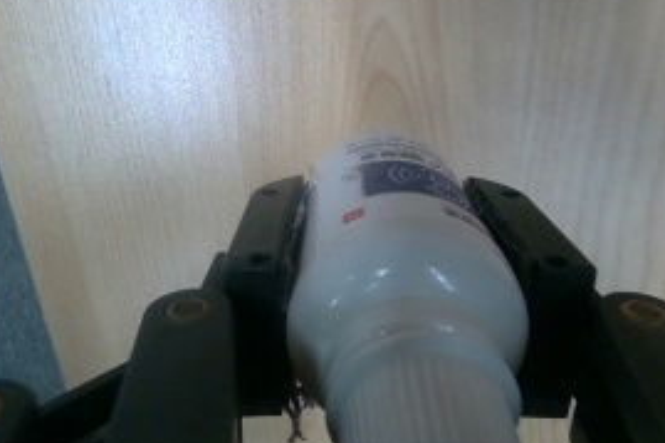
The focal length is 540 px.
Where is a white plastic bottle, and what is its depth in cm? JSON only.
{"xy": [406, 313], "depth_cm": 6.5}
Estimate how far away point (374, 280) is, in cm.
6.8
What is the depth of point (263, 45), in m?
0.16
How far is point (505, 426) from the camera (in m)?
0.06
